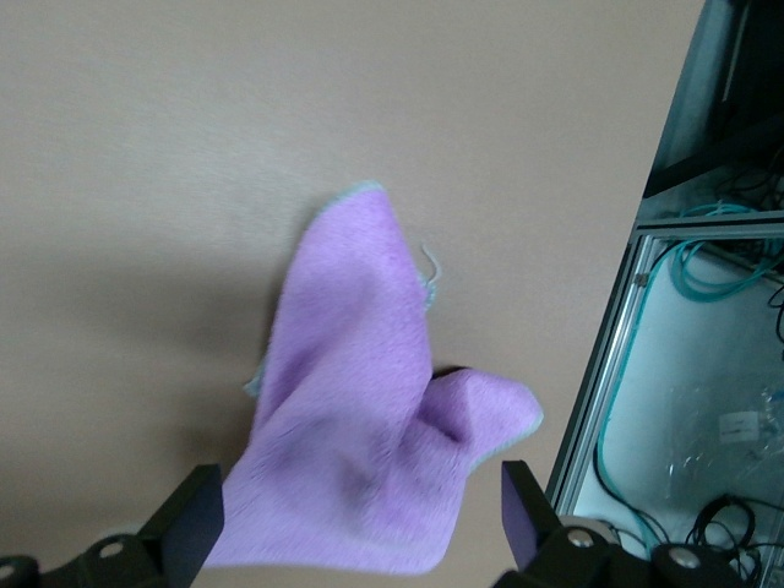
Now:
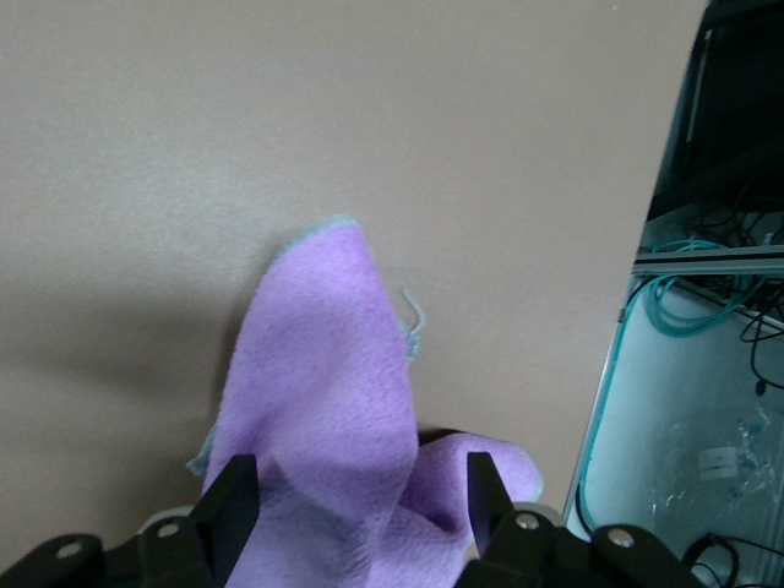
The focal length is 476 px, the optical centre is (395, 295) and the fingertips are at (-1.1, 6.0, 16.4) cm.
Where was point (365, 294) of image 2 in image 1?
[389, 245]
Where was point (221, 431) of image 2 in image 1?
[272, 359]
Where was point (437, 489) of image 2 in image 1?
[449, 410]
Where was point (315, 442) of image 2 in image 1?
[348, 363]
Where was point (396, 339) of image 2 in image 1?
[414, 283]
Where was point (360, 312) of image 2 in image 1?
[385, 260]
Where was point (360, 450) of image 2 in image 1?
[384, 369]
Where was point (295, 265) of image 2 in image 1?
[332, 222]
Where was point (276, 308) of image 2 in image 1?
[316, 257]
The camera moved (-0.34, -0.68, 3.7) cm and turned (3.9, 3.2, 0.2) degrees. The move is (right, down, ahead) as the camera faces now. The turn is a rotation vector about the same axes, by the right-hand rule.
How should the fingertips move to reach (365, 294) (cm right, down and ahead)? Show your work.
Same point in image 1: (389, 245)
Lens distortion: small
With the camera's turn undone = (389, 245) rotated by (-3.9, -3.2, -0.2) degrees = (362, 278)
Disparity in y = 278 - 294 = -16 px
Pixels from centre = 278 - 295 = -17 px
Depth = (focal length × move down - pixels from centre × move ahead) / disparity = (476 × (-0.68) - (-17) × 3.7) / (-16) = (-323.68 - (-62.9)) / (-16) = -260.78 / (-16) = 16.3 cm
Right of the camera = (x - centre x) × depth / focal length = (365 - 395) × 16.3 / 476 = -1.0 cm
Down from the camera = (y - centre y) × depth / focal length = (294 - 295) × 16.3 / 476 = 0.0 cm
From the fingertips = (right, down, depth) - fingertips = (-1.0, 0.0, 16.3) - (-1.1, 6.0, 16.4) = (0.1, -6.0, -0.1) cm
Between the fingers? no
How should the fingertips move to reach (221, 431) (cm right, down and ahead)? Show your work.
Same point in image 1: (272, 359)
Lens distortion: small
With the camera's turn undone = (272, 359) rotated by (-3.9, -3.2, -0.2) degrees = (242, 394)
Disparity in y = 394 - 431 = -37 px
Pixels from centre = 394 - 295 = 99 px
Depth = (focal length × move down - pixels from centre × move ahead) / disparity = (476 × (-0.68) - 99 × 3.7) / (-37) = (-323.68 - 366.3) / (-37) = -689.98 / (-37) = 18.6 cm
Right of the camera = (x - centre x) × depth / focal length = (221 - 395) × 18.6 / 476 = -6.8 cm
Down from the camera = (y - centre y) × depth / focal length = (431 - 295) × 18.6 / 476 = 5.3 cm
From the fingertips = (right, down, depth) - fingertips = (-6.8, 5.3, 18.6) - (-1.1, 6.0, 16.4) = (-5.7, -0.7, 2.2) cm
Between the fingers? no
